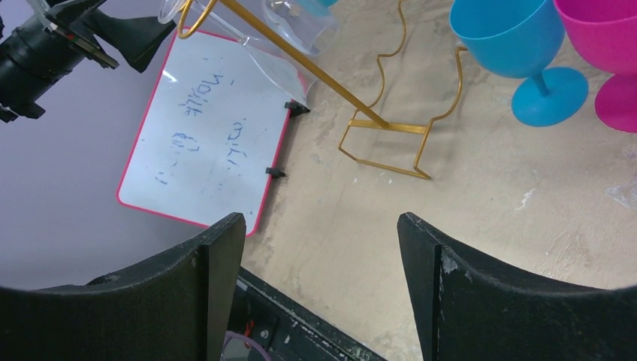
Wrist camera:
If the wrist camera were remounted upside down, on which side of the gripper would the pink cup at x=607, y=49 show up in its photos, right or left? Left.
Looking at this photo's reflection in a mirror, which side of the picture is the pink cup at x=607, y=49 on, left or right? Left.
